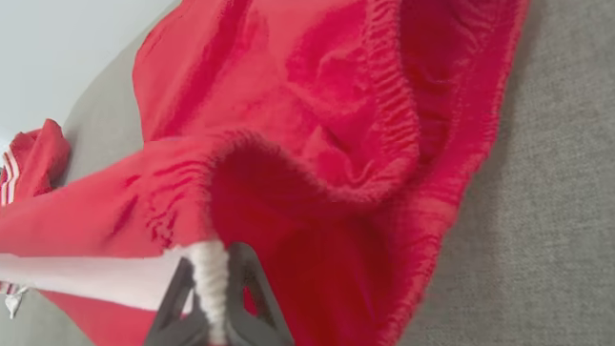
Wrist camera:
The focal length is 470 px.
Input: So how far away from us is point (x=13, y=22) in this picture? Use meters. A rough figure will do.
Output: ~0.76 m
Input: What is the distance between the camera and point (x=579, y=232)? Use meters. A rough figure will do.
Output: ~0.15 m
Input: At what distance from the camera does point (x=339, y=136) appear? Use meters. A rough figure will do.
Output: ~0.19 m
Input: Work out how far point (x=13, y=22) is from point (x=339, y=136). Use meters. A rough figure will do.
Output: ~0.80 m
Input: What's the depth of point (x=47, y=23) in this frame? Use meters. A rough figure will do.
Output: ~0.75 m
